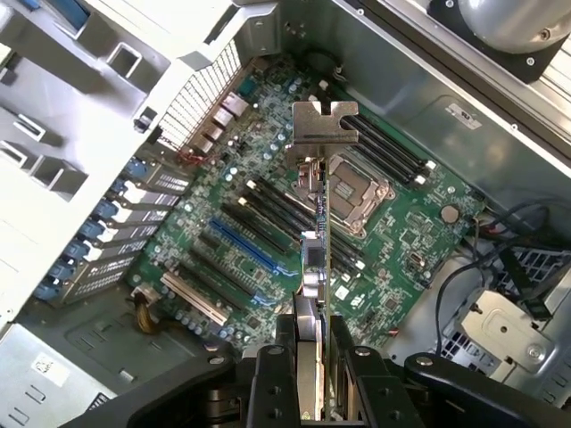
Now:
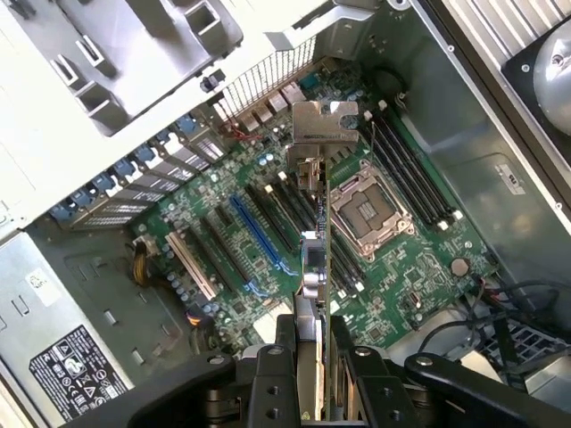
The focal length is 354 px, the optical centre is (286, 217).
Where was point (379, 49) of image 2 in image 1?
[301, 33]
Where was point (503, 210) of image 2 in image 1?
[469, 147]
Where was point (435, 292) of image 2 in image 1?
[435, 246]
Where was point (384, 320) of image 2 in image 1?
[395, 289]
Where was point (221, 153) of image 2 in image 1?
[186, 183]
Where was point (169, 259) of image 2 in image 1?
[171, 299]
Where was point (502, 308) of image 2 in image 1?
[503, 239]
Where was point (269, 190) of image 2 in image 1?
[243, 202]
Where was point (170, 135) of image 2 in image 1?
[126, 183]
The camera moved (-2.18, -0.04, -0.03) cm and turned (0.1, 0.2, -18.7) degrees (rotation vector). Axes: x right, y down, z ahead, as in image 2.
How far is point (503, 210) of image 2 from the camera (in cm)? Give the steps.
In image 1: (469, 147)
Lens distortion: small
Without the rotation = (469, 147) rotated by (-0.1, -0.2, 18.7) degrees = (480, 210)
Parallax in x = 480 - 503 = -23 px
Pixels from centre = 480 - 286 = 194 px
Depth = (focal length · move right - pixels from centre · move ahead) / parallax = (354 · (-2.18) - 194 · (-0.03)) / (-23) = (-771.72 - (-5.82)) / (-23) = -765.9 / (-23) = 33.3 cm
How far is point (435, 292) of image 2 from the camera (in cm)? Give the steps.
In image 1: (435, 246)
Lens distortion: small
Without the rotation = (435, 246) rotated by (-0.1, -0.2, 18.7) degrees = (416, 293)
Parallax in x = 416 - 435 = -19 px
Pixels from centre = 416 - 286 = 130 px
Depth = (focal length · move right - pixels from centre · move ahead) / parallax = (354 · (-2.18) - 130 · (-0.03)) / (-19) = (-771.72 - (-3.9)) / (-19) = -767.82 / (-19) = 40.4 cm
